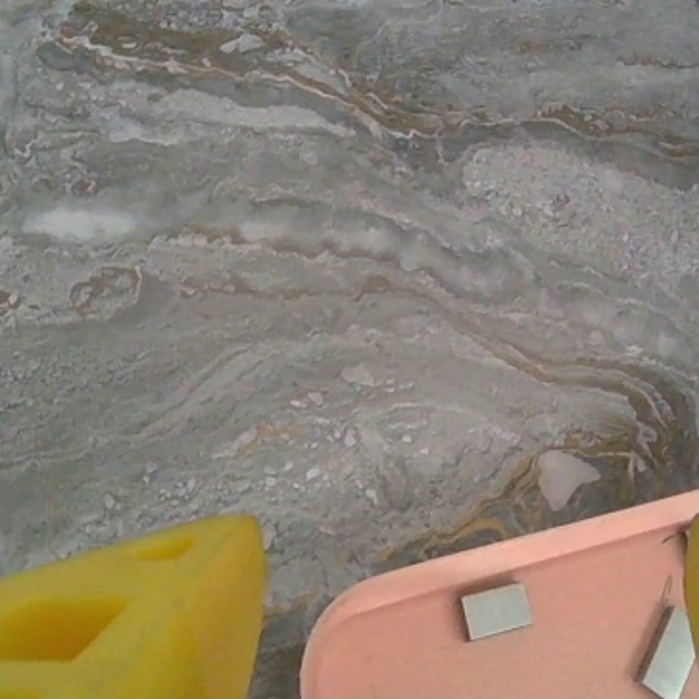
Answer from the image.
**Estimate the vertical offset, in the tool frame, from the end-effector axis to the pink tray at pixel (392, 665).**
4.6 inches down

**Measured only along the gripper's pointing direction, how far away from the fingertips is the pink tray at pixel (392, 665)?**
2.9 inches

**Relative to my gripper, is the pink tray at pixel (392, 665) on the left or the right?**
left

